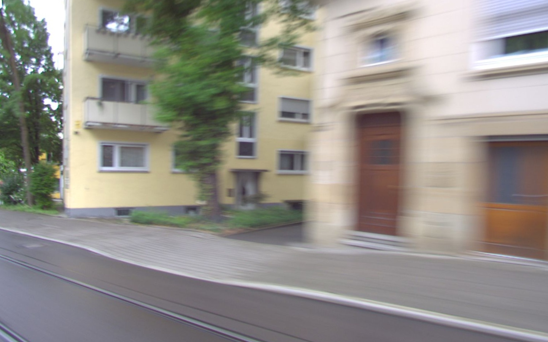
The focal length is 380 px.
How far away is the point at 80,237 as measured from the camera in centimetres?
1096

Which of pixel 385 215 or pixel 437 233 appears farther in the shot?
pixel 385 215

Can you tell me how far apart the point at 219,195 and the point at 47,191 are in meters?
12.3

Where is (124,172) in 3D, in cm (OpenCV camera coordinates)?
(-701, 9, 1716)

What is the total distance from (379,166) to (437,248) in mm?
2025

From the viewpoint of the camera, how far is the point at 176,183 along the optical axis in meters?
18.4

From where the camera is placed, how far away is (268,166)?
21096mm

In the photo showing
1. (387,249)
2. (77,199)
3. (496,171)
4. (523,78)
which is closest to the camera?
(523,78)

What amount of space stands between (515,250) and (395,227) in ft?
6.83

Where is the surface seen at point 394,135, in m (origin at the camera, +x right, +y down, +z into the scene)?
(2.50, -0.72, 8.27)

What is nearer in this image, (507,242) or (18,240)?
(507,242)

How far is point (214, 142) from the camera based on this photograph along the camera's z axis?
38.3 ft

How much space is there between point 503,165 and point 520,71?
5.07 ft

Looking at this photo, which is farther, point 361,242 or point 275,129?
point 275,129

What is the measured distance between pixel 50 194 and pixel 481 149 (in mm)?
19779

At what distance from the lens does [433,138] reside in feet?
24.3

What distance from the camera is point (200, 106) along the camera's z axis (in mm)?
11099

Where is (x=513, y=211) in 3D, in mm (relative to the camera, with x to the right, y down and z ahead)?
(4113, 686, 6971)

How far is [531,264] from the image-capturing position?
663 centimetres

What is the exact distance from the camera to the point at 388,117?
833 centimetres

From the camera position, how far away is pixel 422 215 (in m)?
7.46

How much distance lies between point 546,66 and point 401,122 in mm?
2446

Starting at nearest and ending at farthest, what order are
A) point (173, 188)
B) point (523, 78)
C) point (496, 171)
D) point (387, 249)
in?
point (523, 78) < point (496, 171) < point (387, 249) < point (173, 188)
